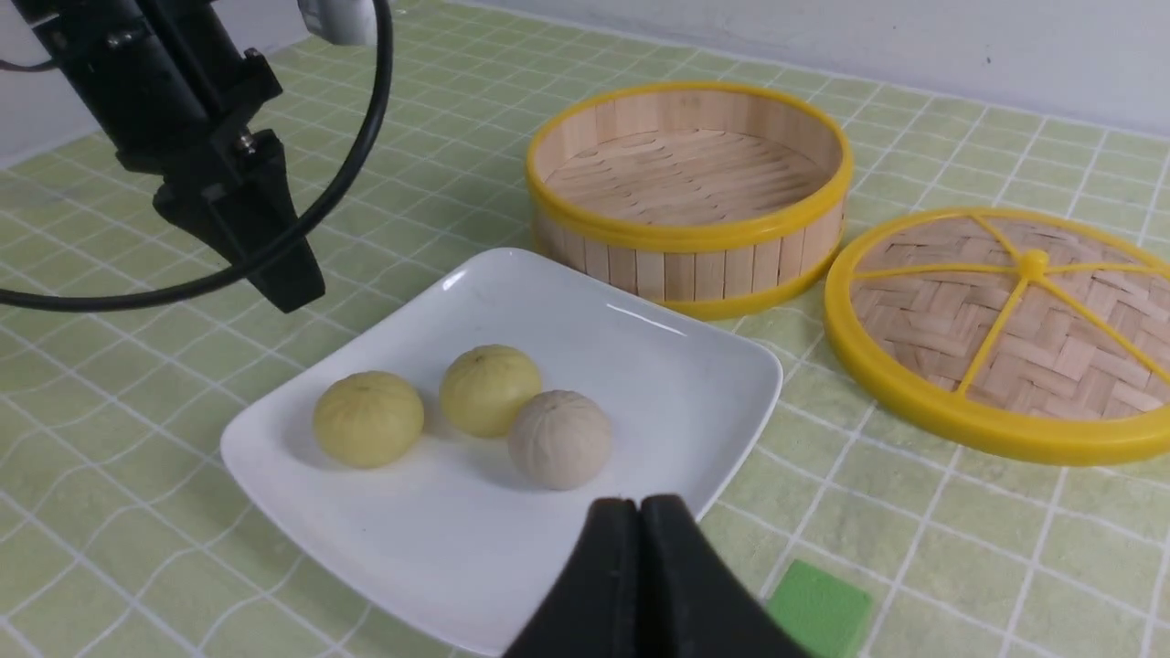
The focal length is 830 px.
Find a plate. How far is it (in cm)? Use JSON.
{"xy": [441, 535], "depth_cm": 40.5}
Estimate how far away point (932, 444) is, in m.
0.444
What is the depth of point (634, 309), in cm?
51.5
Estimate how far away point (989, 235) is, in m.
0.533
